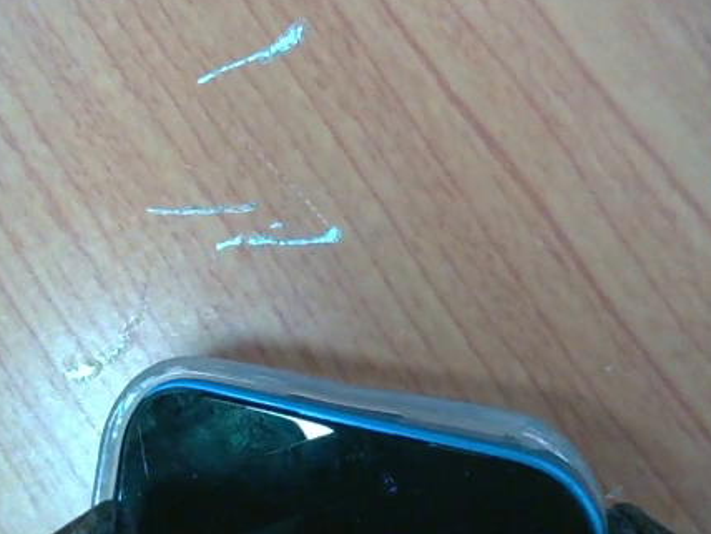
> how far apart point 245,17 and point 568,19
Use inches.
2.0
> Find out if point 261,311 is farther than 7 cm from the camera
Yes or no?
yes
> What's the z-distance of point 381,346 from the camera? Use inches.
4.0
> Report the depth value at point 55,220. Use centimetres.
11.1
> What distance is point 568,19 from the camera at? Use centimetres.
9.9
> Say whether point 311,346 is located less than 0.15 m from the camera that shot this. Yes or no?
yes
